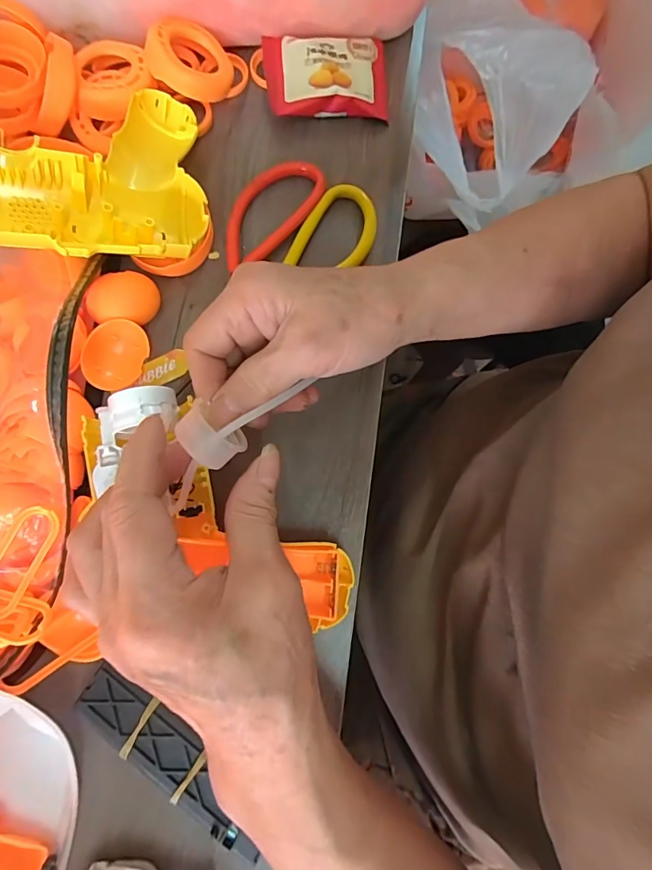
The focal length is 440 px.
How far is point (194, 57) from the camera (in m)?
0.287
